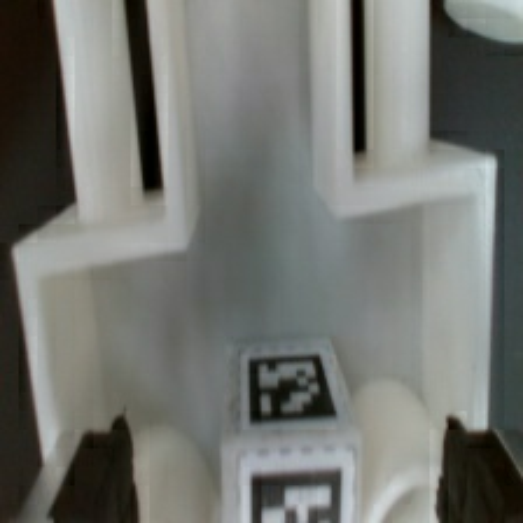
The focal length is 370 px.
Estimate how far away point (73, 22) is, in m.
0.081
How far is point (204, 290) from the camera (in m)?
0.105
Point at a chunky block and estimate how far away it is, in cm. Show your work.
Location: (290, 437)
Edge pixels: (225, 431), (356, 431)
Apparent size = 356 - 225 = 131 px
Actual size: about 2.9 cm
Depth = focal length * actual size / apparent size = 370 * 2.9 / 131 = 8.2 cm
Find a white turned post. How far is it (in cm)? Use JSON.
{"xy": [94, 45], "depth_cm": 8.3}
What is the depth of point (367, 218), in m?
0.105
